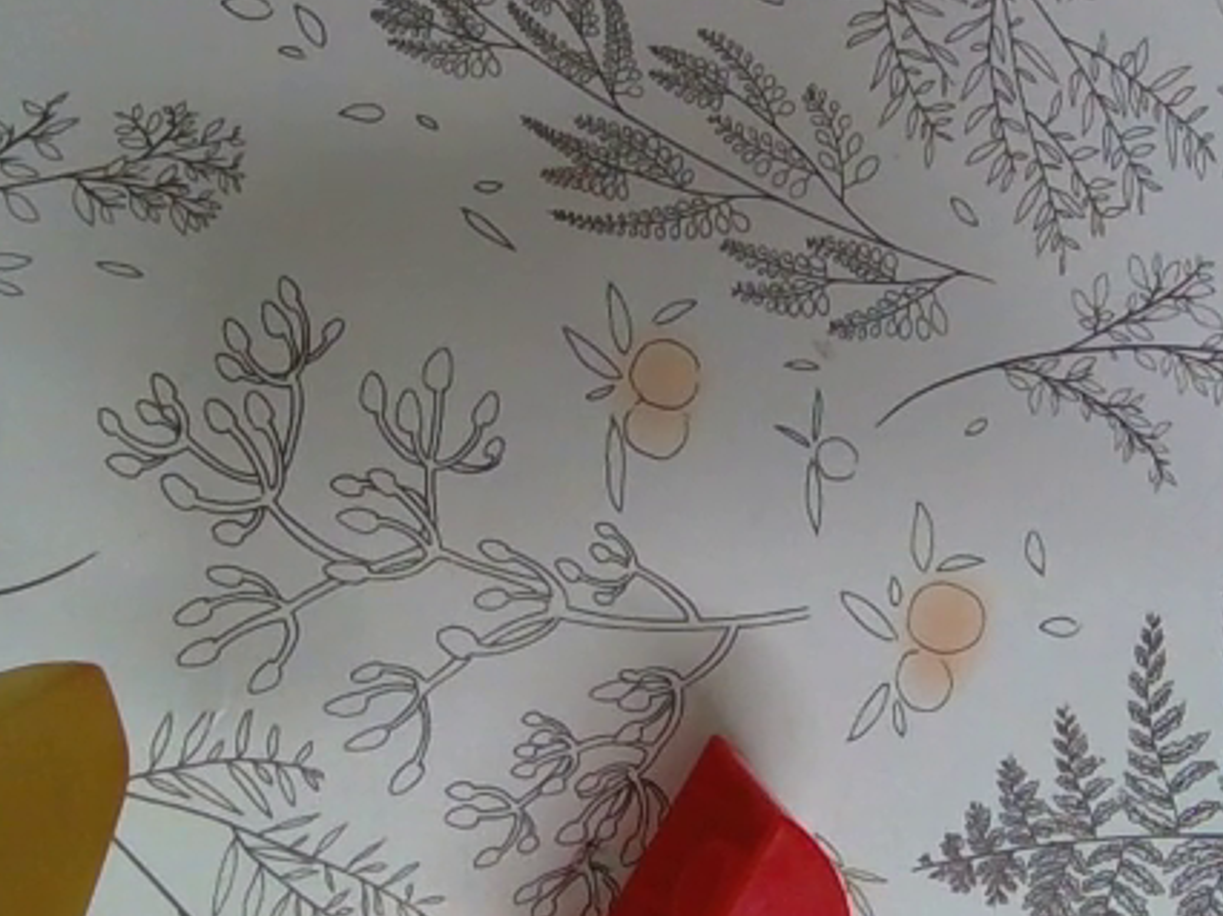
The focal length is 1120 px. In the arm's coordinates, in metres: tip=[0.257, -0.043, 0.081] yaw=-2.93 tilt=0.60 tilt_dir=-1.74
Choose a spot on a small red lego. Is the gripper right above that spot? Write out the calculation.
Small red lego: at (719, 885)
Going straight down, the gripper lands at: (558, 589)
Error right in the picture ≈ 0.016 m
Error up in the picture ≈ -0.033 m
Picture right, in the arm's axes = (cos(yaw), sin(yaw)) = (cos(-2.93), sin(-2.93)) = (-0.978, -0.210)
Picture up, in the arm's axes = (-sin(yaw), cos(yaw)) = (0.210, -0.978)
Move = error right × picture right + error up × picture up = 0.016 × (-0.978, -0.210) + (-0.033) × (0.210, -0.978) = (-0.023, 0.029) m
New position = tip + move = (0.257, -0.043) + (-0.023, 0.029) = (0.234, -0.014) m
Distance to move = √((-0.023)² + 0.029²) = 0.037 m
Lined up (within 0.02 m)? 0.037 ≥ 0.02, so no
